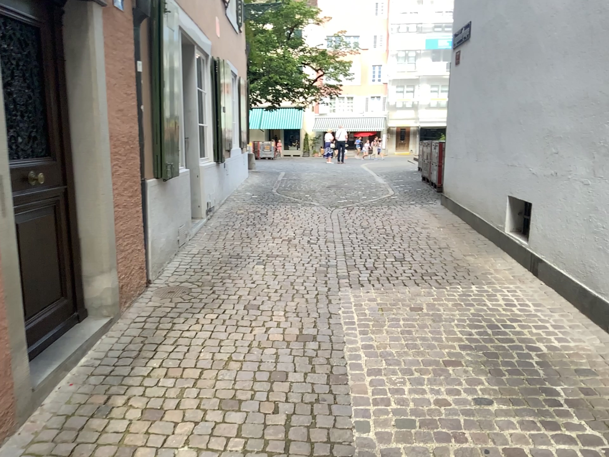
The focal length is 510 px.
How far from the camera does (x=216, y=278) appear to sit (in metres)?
4.43

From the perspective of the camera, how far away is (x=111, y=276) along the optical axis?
3492 millimetres

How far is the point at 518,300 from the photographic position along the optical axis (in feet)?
12.6

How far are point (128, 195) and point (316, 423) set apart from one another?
221cm

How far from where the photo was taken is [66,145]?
311 centimetres

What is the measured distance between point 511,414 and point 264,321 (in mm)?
1699

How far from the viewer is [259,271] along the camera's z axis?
465 cm

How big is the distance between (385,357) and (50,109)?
2452 mm

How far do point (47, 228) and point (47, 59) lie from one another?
3.19 ft

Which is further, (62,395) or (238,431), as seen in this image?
(62,395)

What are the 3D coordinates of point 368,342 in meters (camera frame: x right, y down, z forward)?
(0.44, 0.72, 3.20)

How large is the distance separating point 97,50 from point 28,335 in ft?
5.93

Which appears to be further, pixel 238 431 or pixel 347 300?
pixel 347 300

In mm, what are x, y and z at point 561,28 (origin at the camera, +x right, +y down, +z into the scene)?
(2067, -1579, 3986)

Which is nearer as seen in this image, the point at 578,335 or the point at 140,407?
the point at 140,407

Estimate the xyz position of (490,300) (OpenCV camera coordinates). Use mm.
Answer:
(1456, 543, 3857)

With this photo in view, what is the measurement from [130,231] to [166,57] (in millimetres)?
1709

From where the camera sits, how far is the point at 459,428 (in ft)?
7.58

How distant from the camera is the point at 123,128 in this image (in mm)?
3596

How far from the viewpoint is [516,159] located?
4.91 metres

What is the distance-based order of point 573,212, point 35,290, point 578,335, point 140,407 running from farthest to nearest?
point 573,212 > point 578,335 > point 35,290 > point 140,407

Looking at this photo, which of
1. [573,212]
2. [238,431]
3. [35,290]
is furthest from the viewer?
[573,212]

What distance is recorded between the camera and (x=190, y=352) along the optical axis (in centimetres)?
306
